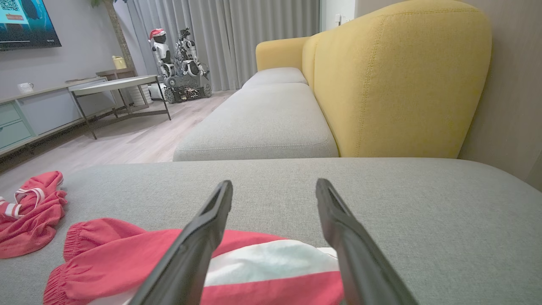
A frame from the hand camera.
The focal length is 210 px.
Say the depth of the spot at pixel (166, 112).
A: 3.3 meters
B: 2.3 meters
Answer: B
Say the depth of the spot at pixel (436, 180).
A: 0.4 meters
B: 0.2 meters
Answer: A
Say the depth of the spot at pixel (261, 31).
A: 6.4 meters
B: 3.3 meters
C: 1.7 meters
D: 12.3 meters
Answer: B
Say the depth of the spot at pixel (45, 95).
A: 1.1 meters
B: 1.8 meters
C: 0.7 meters
Answer: B
